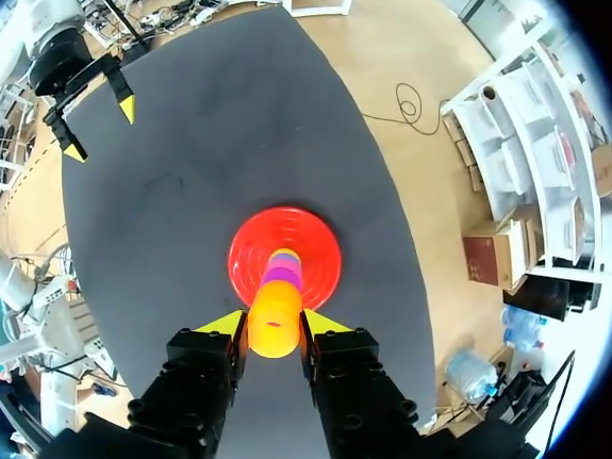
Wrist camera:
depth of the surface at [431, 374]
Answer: About 369 mm.
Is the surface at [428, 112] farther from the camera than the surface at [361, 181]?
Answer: Yes.
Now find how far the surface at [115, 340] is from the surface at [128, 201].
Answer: About 311 mm.
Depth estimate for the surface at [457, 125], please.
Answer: About 1149 mm.
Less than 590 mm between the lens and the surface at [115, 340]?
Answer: Yes.
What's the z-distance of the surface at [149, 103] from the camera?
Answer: About 322 mm.
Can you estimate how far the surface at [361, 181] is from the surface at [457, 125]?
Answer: About 1385 mm.
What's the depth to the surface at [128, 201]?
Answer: About 320 mm.
